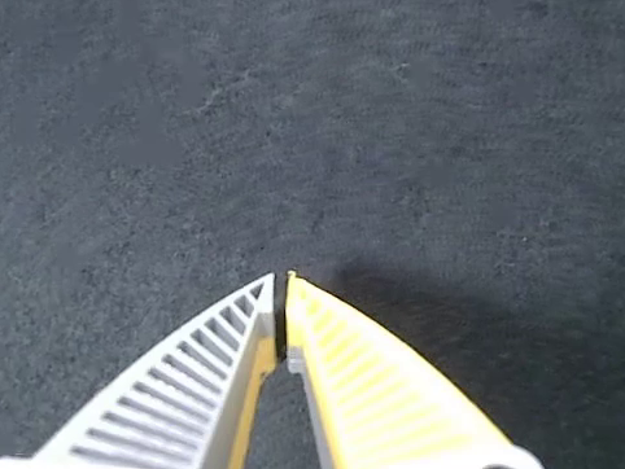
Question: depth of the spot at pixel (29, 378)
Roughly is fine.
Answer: 153 mm

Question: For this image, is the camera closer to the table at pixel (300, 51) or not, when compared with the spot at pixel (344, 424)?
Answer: No

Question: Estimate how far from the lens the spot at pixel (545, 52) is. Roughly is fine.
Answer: 131 mm

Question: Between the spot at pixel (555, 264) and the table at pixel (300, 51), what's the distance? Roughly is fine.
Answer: 76 mm

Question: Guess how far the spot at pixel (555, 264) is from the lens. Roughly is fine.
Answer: 132 mm

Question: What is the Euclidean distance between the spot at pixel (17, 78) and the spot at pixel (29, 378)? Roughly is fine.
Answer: 78 mm

